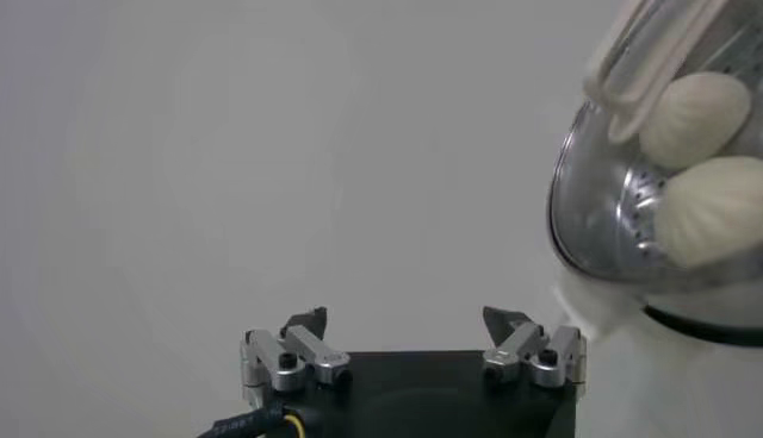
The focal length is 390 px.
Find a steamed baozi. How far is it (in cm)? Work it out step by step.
Location: (698, 116)
Edge pixels: (665, 90), (722, 146)
Size in pixels = sqrt((722 - 665)**2 + (146 - 90)**2) = 80 px
Physical size ~ 6.2 cm
Depth = focal length * physical size / size in pixels = 390 * 6.2 / 80 = 30.2 cm
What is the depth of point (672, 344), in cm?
27.2
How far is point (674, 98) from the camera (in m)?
0.305
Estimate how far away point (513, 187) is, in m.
0.572
